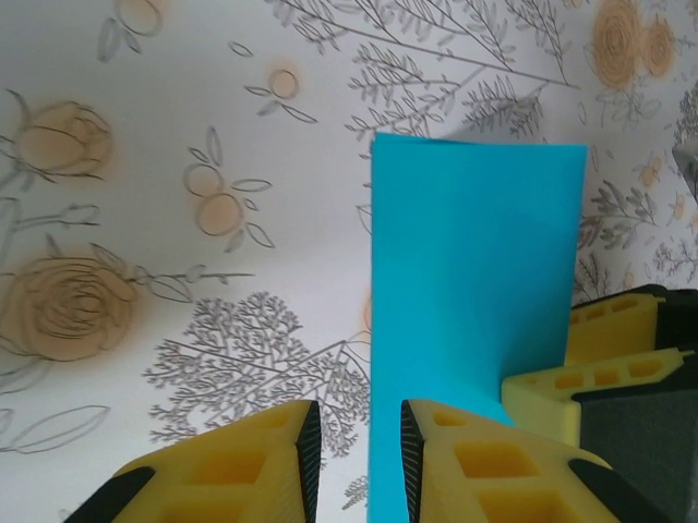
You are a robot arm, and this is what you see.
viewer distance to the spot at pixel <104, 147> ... 0.102 metres
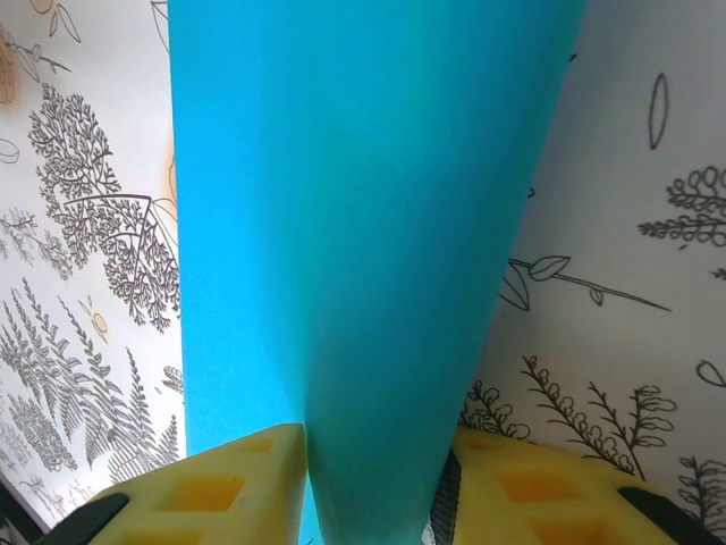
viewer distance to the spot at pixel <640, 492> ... 0.061 metres
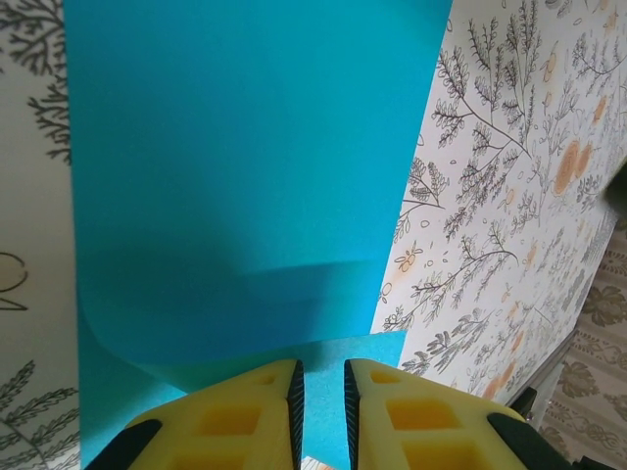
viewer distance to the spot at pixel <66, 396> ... 0.077 metres
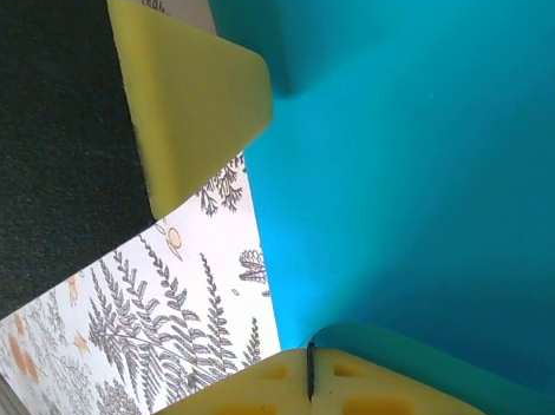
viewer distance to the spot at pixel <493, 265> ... 0.082 metres
